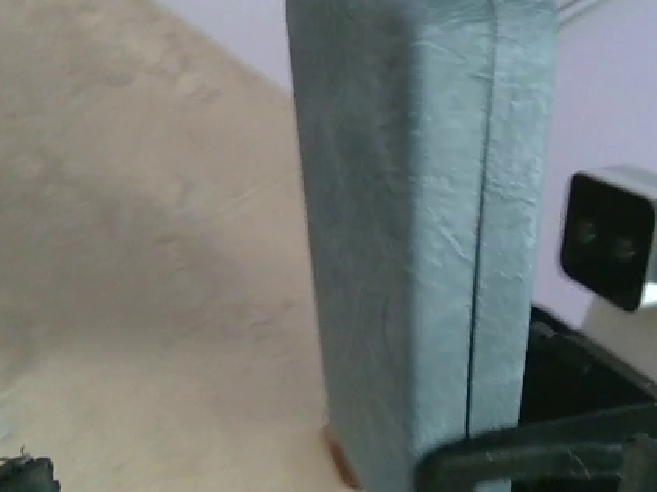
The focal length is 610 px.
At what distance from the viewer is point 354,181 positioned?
0.142 metres

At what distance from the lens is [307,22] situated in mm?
146

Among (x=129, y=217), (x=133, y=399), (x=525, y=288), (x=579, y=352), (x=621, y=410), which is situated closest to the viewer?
(x=525, y=288)

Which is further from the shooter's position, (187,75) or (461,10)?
(187,75)

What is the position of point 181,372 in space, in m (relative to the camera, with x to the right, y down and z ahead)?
(-0.102, 0.088, 0.419)

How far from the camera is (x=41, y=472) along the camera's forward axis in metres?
0.091

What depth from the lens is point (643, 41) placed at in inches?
31.42

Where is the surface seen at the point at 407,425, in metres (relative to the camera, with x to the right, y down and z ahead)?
(0.020, 0.047, 0.156)

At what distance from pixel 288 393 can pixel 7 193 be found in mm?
276

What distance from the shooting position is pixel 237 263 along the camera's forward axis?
543 mm

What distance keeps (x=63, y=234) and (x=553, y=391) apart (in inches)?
12.08

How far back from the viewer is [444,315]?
137 millimetres

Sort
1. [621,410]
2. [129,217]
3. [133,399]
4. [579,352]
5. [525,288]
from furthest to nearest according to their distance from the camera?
[129,217], [133,399], [579,352], [621,410], [525,288]

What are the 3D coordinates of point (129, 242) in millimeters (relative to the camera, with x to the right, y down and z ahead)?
(-142, -3, 435)

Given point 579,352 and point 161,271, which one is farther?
point 161,271

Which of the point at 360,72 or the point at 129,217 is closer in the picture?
the point at 360,72

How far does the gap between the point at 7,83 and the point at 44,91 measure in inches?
1.20

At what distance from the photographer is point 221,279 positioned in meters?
0.514

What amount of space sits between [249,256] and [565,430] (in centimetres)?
42.9

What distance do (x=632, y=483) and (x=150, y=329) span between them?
0.365 metres

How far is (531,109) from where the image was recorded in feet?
0.390

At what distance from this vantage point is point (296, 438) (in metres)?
0.502

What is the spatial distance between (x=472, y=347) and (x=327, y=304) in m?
0.053
